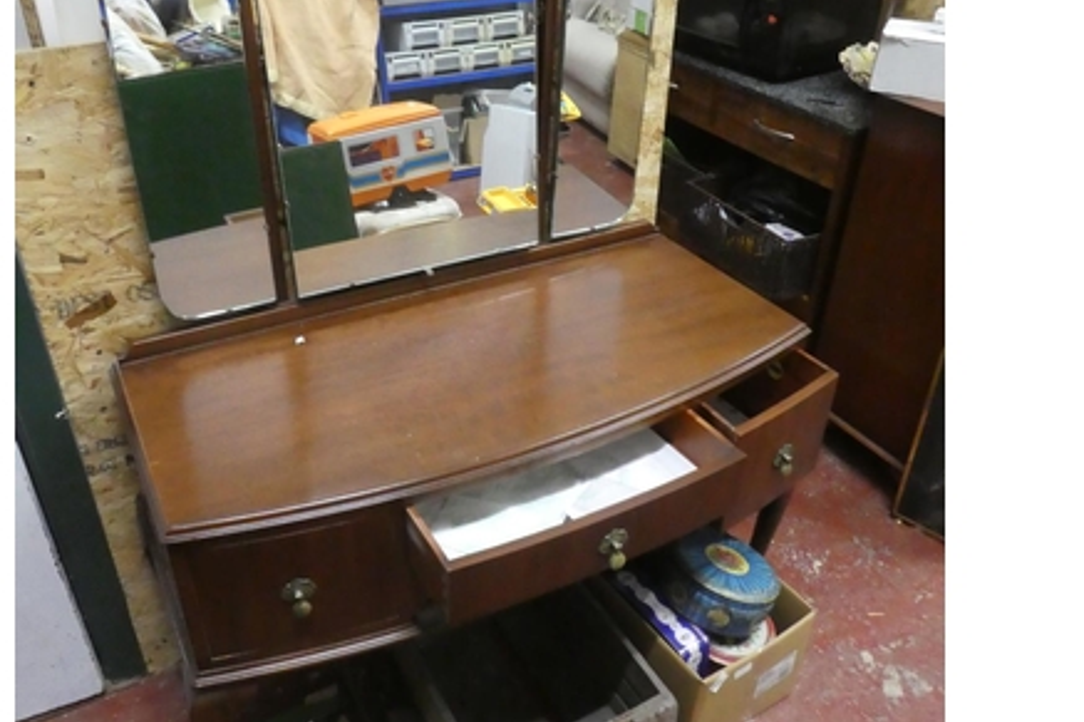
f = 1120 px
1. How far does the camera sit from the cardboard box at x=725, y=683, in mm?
1809 millimeters
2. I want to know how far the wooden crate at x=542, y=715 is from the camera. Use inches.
75.5 inches
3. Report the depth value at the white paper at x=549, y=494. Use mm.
1565 millimeters
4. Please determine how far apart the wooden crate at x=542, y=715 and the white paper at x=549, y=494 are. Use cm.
55.6 centimeters
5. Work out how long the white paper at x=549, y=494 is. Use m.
0.375 meters
